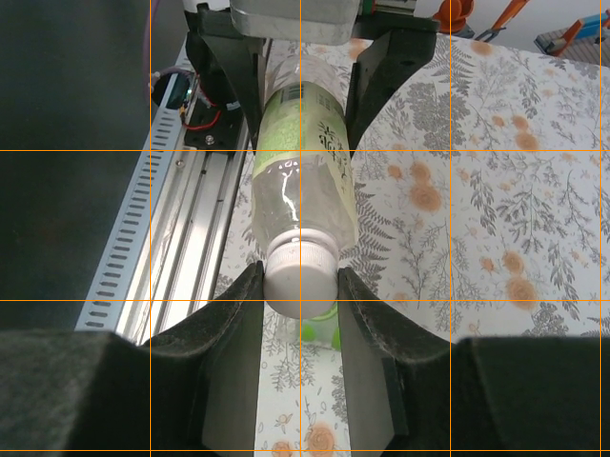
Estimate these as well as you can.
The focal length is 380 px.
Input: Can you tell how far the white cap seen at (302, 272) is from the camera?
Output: Maybe 138 mm.
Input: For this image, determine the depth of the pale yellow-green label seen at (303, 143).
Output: 174 mm, roughly.
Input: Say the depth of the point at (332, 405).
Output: Approximately 390 mm.
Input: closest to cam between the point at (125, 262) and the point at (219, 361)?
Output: The nearer one is the point at (219, 361).
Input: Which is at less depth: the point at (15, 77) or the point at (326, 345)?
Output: The point at (326, 345) is nearer.
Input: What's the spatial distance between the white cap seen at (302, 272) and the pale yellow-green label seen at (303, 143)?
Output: Somewhere around 66 mm.
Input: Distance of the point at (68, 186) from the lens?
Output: 460 mm.
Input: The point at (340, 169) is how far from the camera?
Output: Depth: 178 mm.
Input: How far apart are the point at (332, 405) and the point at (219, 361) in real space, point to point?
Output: Straight line: 367 mm.
